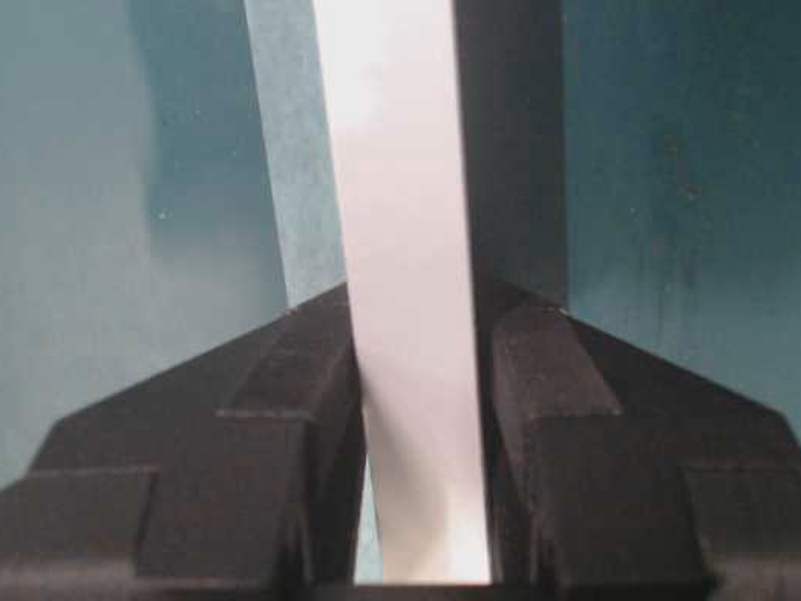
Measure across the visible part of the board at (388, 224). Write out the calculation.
True span ~ 1.5 cm
Opposite edges: (341, 227), (468, 219)
Apparent span = sqrt((468 - 341)**2 + (227 - 219)**2) = 127 px
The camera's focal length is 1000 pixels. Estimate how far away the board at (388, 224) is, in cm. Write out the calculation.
Depth = focal length * true span / apparent span = 1000 * 1.5 / 127 = 11.8 cm
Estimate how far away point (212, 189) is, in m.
0.17
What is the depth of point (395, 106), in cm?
10.9
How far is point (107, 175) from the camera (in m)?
0.17
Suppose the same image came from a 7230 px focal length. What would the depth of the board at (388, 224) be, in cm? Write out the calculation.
Depth = focal length * true span / apparent span = 7230 * 1.5 / 127 = 85.4 cm
